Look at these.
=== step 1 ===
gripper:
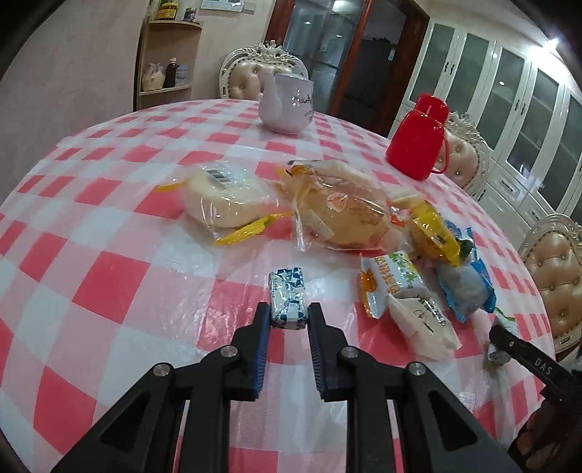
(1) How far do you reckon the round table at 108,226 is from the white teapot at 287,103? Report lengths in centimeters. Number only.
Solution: 38.9
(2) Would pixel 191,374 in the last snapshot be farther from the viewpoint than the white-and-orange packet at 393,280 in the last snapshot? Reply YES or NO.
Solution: NO
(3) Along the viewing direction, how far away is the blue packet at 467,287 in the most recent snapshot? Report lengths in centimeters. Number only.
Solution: 16.6
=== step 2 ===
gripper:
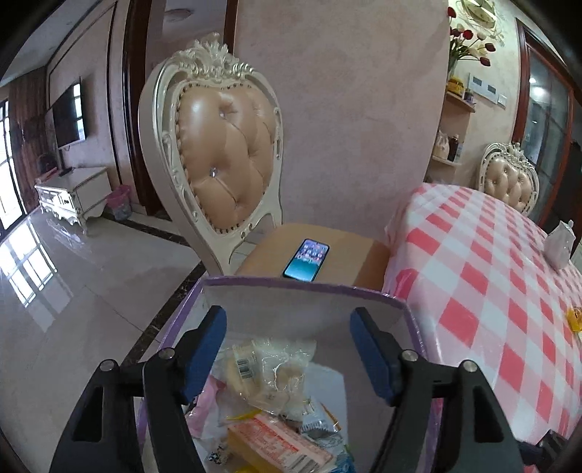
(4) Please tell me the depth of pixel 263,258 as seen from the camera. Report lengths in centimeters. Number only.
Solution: 60.8
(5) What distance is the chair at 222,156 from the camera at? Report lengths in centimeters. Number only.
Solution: 40.4
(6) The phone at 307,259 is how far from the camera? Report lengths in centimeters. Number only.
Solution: 57.6
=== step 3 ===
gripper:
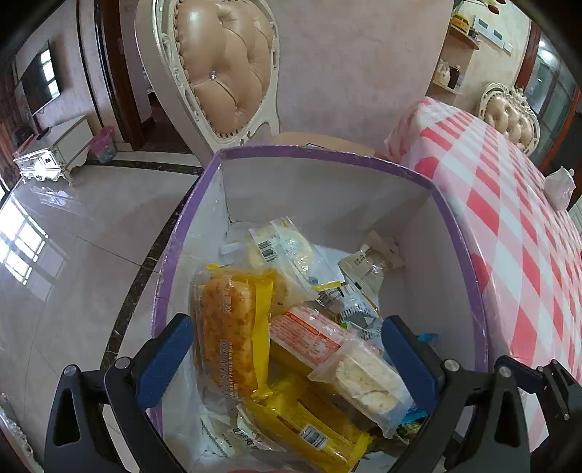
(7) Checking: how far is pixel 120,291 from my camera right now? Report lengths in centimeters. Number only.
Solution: 80.2
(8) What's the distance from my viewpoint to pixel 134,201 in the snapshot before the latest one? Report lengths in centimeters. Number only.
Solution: 156.7
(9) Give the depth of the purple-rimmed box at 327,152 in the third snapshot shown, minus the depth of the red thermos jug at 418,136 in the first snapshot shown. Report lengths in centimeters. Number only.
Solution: -21.2
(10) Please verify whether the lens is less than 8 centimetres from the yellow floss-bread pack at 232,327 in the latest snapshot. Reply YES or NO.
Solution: NO
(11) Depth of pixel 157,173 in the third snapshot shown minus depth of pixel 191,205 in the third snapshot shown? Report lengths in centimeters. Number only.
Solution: 104.4
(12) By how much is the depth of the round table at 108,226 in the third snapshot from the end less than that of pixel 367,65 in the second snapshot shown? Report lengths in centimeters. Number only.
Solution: 48.2
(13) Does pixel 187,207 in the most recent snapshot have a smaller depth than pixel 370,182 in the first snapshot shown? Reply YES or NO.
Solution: YES
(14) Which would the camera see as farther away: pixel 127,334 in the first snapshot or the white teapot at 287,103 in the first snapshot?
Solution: white teapot at 287,103 in the first snapshot
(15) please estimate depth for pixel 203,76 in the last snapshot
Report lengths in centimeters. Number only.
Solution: 27.9
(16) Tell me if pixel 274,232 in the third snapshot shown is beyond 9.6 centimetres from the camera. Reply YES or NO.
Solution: YES
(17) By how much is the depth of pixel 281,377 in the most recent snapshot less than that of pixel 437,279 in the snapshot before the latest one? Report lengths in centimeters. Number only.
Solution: 7.2
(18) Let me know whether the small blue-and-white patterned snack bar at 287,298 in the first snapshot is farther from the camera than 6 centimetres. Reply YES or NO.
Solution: YES
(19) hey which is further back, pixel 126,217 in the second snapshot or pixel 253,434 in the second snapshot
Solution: pixel 126,217 in the second snapshot
